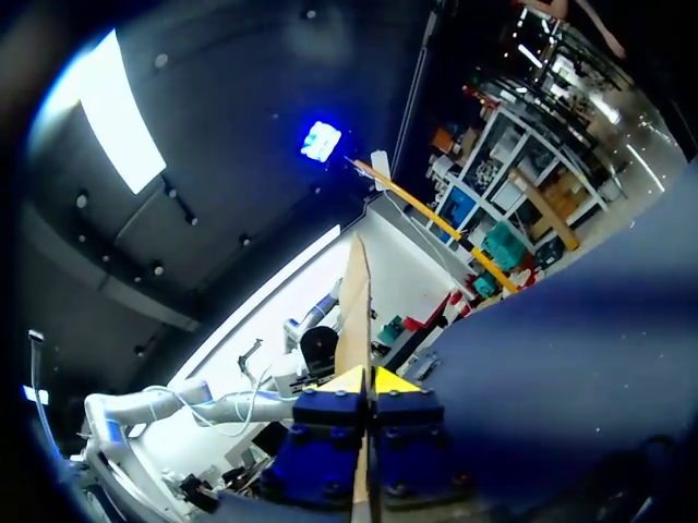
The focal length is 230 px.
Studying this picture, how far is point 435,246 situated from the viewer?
3560mm

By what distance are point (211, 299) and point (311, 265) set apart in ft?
6.022

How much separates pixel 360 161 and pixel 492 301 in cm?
231.7

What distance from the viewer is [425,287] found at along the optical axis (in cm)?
353.0

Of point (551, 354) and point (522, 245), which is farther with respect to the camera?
point (522, 245)

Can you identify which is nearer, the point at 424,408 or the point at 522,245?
the point at 424,408

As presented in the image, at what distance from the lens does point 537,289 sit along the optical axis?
0.347 metres

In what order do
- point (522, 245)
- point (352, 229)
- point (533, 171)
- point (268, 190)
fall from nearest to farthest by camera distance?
point (533, 171) → point (522, 245) → point (268, 190) → point (352, 229)

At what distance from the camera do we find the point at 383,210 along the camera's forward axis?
3769 mm

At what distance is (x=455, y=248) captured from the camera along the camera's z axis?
3345 mm

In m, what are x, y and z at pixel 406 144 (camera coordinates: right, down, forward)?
(0.643, -2.113, 3.075)

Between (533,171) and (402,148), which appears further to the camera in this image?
(402,148)

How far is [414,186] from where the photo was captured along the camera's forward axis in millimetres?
3611

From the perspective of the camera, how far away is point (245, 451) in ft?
7.512

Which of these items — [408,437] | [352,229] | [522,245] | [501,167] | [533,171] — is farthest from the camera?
[352,229]

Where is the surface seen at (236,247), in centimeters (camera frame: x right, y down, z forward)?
(-191.0, -47.4, 298.4)

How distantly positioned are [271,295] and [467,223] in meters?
3.076

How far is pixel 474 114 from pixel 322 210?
9.330ft

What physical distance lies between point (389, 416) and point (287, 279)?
3592mm

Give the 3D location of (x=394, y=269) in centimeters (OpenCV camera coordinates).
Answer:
(46.5, -16.0, 361.4)

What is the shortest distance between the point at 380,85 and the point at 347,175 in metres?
1.653

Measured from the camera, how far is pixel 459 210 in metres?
2.759

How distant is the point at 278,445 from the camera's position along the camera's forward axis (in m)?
1.554
